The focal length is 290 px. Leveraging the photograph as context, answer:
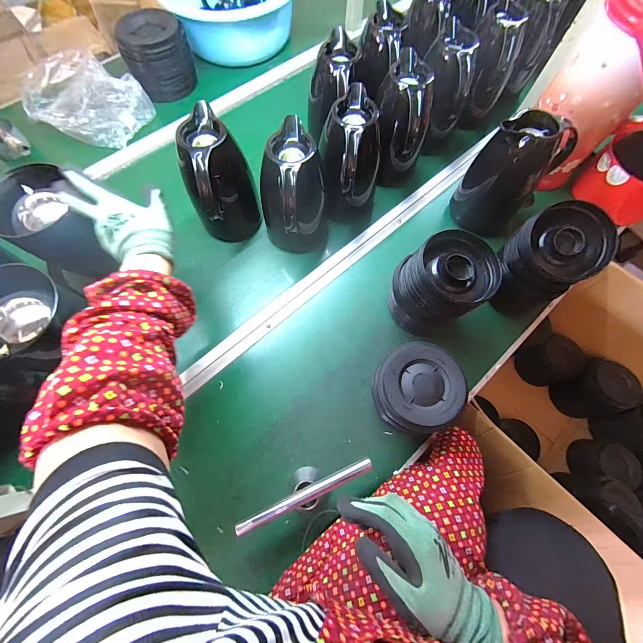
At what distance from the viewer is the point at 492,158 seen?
1.749 ft

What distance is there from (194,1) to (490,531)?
1.478m

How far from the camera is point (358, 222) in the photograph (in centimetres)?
65.7

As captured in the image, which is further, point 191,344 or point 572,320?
point 572,320

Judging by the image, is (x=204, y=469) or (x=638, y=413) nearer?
(x=204, y=469)

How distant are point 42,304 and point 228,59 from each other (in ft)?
2.681

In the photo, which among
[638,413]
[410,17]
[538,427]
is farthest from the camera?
[538,427]

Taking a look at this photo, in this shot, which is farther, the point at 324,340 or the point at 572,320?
the point at 572,320

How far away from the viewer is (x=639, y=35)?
17.19 inches

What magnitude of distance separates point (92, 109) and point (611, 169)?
1.159 meters

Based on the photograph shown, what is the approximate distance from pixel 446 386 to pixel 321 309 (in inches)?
10.47

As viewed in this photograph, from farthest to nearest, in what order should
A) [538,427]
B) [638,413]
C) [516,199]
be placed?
[538,427]
[638,413]
[516,199]

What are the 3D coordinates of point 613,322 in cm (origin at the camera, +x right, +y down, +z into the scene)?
(72.4, 0.2, 72.9)

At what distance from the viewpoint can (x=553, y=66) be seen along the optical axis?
0.595 meters

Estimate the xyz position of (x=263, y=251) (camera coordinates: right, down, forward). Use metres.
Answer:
(-0.122, -0.148, 0.618)

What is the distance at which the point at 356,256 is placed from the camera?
61.3cm

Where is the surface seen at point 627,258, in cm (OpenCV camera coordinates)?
(140.9, -29.0, 135.2)

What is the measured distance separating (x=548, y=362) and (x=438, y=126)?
714 millimetres

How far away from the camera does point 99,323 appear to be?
301 mm

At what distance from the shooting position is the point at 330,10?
2.890 ft

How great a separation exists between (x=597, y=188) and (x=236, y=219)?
0.770 metres

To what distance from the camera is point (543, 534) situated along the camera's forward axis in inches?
15.84

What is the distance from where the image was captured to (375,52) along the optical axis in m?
0.607
